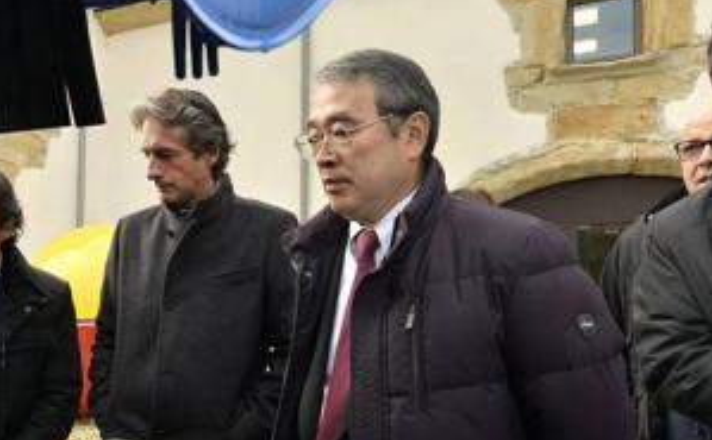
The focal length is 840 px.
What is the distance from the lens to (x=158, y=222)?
8.29 feet

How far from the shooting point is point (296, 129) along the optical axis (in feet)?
25.2

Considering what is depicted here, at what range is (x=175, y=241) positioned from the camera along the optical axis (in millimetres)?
2431

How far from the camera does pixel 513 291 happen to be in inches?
65.1

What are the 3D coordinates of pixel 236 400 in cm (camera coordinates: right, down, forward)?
(-34, 51, 236)

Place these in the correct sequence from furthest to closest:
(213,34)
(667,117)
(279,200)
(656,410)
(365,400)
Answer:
(279,200) > (667,117) > (656,410) > (365,400) > (213,34)

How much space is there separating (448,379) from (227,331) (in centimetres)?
93

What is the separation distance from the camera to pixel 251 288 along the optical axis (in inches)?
95.1

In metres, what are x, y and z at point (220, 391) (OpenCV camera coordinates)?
(-0.38, 0.48, 2.33)

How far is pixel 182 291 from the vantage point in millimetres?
2378

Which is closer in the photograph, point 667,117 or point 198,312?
point 198,312

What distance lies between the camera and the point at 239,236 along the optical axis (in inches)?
97.0

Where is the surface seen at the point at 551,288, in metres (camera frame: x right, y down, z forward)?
(0.35, 0.13, 1.66)

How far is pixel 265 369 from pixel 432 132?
0.95 meters

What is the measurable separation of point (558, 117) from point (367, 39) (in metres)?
1.76

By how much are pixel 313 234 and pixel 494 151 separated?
5378 millimetres

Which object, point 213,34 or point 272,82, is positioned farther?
point 272,82

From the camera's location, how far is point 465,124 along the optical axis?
23.4ft

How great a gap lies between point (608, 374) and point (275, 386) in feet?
3.35

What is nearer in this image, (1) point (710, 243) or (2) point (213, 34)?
(2) point (213, 34)

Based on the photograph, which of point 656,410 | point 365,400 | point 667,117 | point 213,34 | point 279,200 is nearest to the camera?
point 213,34

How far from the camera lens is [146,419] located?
7.68ft

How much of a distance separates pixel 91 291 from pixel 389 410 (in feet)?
19.6
